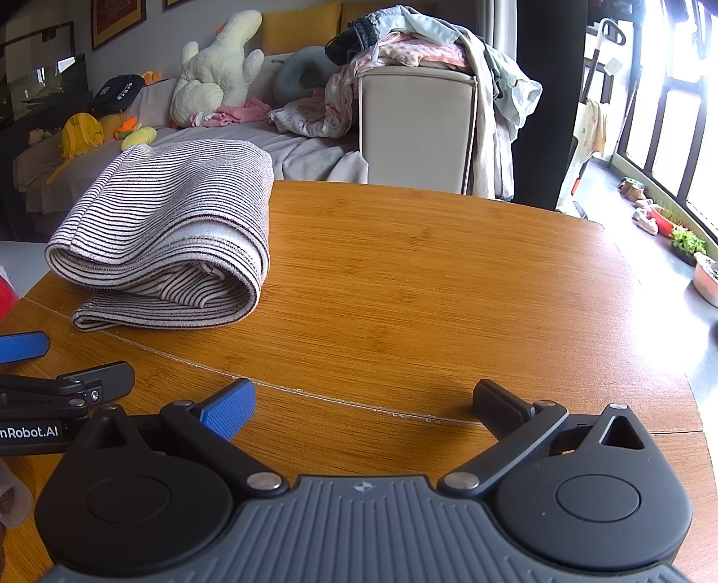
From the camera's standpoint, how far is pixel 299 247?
0.256 metres

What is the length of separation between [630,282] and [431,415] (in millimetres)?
231

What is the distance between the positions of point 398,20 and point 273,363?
0.720 m

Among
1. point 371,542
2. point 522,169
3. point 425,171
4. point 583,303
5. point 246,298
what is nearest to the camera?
point 371,542

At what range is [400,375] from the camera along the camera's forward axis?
6.49 inches

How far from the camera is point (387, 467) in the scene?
0.422ft

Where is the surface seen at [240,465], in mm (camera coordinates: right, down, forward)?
(-26, 34, 62)

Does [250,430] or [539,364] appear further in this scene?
[539,364]

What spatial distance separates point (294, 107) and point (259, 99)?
43.5cm

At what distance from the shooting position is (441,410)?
0.149 m

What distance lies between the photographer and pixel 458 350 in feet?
0.581

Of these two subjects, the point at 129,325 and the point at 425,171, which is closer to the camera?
the point at 129,325

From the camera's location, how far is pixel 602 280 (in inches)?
8.99

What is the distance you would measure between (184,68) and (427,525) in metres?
1.778

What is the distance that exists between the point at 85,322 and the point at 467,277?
27.9cm

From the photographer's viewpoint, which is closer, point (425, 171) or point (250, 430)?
point (250, 430)

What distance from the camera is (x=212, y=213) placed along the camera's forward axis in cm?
16.7

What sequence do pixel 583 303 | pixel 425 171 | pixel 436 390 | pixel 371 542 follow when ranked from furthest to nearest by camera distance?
pixel 425 171
pixel 583 303
pixel 436 390
pixel 371 542

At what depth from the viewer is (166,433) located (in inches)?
3.02

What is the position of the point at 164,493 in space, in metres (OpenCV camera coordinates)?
(-0.037, 0.035, 0.047)

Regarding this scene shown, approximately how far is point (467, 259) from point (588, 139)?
1.433 meters

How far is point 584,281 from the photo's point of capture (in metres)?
0.226

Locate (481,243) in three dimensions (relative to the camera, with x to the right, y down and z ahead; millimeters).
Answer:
(98, -51, 262)
